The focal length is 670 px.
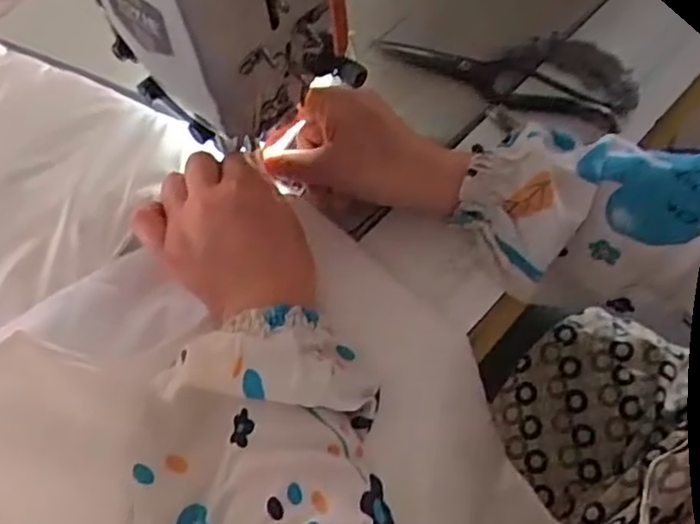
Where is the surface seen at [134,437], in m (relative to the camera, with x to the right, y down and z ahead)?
(-0.117, 0.095, 0.361)

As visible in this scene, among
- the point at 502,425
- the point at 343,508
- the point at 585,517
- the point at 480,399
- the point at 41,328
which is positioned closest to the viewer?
the point at 343,508

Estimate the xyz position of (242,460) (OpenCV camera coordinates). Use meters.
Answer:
(-0.055, 0.102, 0.341)

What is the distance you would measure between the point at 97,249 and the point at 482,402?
0.906ft

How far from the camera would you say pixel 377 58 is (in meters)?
0.521

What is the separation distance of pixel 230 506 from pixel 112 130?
291 mm

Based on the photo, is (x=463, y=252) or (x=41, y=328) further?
(x=463, y=252)

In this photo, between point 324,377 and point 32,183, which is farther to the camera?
point 32,183

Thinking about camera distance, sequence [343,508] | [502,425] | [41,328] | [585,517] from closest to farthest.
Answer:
[343,508]
[41,328]
[585,517]
[502,425]

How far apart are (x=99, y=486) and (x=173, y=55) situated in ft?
0.730

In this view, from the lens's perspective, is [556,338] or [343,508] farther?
[556,338]

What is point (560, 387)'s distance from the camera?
0.580m

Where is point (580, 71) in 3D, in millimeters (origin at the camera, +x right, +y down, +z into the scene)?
(179, -148, 518)

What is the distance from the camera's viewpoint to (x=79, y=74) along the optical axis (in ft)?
1.722

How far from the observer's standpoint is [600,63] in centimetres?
51.7

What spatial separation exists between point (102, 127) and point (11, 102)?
7.1cm

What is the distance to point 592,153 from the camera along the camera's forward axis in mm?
414

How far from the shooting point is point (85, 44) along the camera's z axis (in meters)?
0.522

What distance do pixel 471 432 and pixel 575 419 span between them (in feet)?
0.595

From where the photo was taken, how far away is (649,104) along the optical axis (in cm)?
49.2

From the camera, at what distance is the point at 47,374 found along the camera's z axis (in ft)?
1.184

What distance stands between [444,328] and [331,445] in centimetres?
12.4

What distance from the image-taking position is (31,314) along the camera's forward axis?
40.2cm
